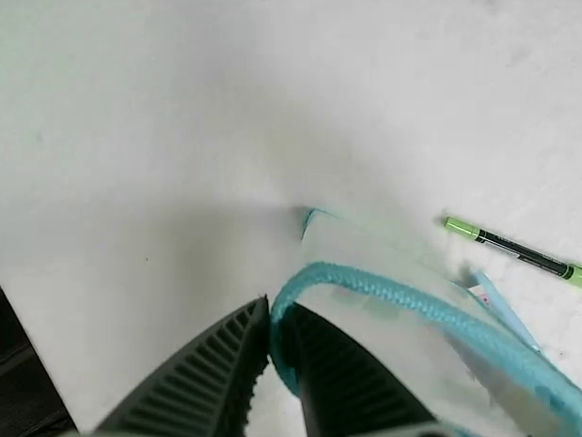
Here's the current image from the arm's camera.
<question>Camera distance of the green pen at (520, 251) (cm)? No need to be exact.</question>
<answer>31</answer>
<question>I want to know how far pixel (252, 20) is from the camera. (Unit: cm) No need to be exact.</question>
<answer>34</answer>
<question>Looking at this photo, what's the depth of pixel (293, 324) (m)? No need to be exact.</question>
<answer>0.13</answer>
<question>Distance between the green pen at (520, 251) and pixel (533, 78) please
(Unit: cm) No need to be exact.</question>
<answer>14</answer>
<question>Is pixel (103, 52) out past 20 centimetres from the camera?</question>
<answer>Yes.</answer>
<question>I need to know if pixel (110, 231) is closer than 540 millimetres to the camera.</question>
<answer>Yes.</answer>
